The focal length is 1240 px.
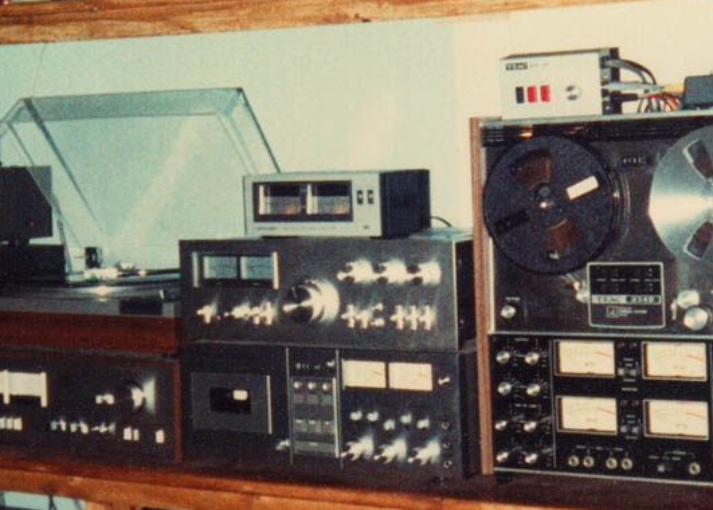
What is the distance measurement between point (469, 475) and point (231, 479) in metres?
0.43

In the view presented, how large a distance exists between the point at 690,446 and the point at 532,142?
20.8 inches

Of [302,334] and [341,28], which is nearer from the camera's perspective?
[302,334]

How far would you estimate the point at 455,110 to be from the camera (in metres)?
2.56

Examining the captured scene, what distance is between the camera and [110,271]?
2.68 m

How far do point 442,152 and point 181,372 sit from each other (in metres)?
0.72

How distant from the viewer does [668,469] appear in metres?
1.96

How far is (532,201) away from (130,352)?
0.84 meters

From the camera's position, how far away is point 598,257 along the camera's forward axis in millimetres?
1987

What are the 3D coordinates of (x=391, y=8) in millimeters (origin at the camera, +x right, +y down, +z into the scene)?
(64, -447, 2240)

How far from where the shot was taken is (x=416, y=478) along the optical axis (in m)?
2.14

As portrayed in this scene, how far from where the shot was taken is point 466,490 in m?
2.07

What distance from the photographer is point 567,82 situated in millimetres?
2006

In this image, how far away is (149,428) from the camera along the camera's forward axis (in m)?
2.35

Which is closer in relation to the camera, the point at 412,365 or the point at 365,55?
the point at 412,365

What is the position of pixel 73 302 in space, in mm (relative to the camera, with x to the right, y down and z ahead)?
(-549, 92, 2394)

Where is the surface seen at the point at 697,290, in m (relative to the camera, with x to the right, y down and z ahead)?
(0.52, 0.05, 1.92)

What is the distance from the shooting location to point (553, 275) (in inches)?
79.7

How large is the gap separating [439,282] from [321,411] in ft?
1.05

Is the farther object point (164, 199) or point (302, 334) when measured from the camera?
point (164, 199)

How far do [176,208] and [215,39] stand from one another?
0.44 metres
